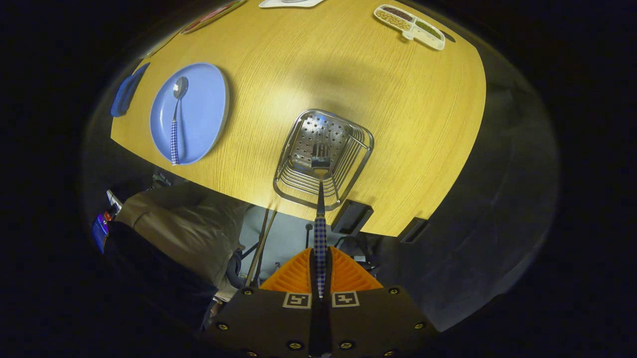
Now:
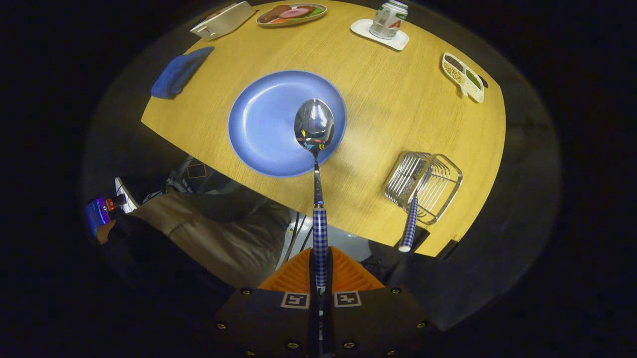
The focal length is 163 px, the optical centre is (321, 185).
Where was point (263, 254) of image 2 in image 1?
[208, 231]
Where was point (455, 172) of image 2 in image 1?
[404, 132]
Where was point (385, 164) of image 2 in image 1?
[286, 132]
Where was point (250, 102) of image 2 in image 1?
[166, 104]
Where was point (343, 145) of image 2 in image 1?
[237, 120]
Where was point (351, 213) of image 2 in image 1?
[262, 189]
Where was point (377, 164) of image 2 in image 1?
[277, 133]
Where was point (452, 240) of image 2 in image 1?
[416, 218]
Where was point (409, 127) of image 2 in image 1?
[314, 82]
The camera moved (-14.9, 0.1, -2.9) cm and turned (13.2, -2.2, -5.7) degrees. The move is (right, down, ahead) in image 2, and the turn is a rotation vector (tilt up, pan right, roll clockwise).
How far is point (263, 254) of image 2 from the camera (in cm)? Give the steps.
In image 1: (208, 231)
Lens distortion: too large to triangulate
Depth ~ 33.1 cm
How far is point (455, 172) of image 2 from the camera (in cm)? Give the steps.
In image 1: (404, 132)
Lens distortion: too large to triangulate
Depth ~ 26.5 cm
